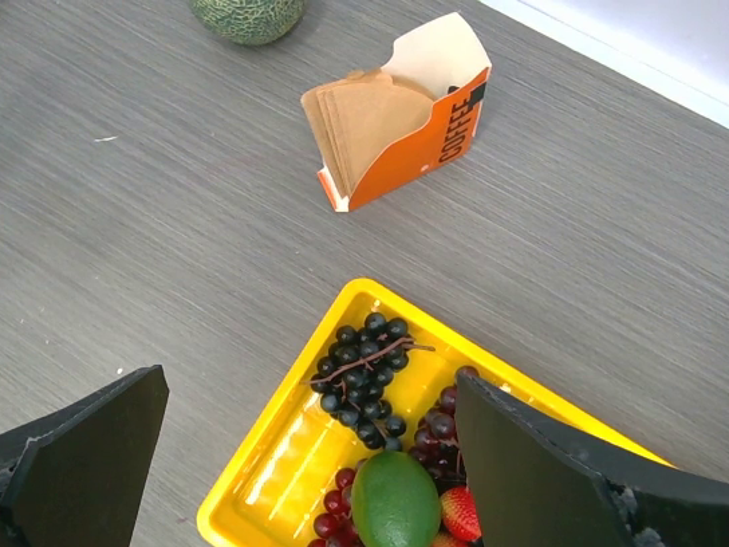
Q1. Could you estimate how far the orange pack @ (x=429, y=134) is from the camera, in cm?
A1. 43.2 cm

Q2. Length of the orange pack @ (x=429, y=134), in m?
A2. 0.153 m

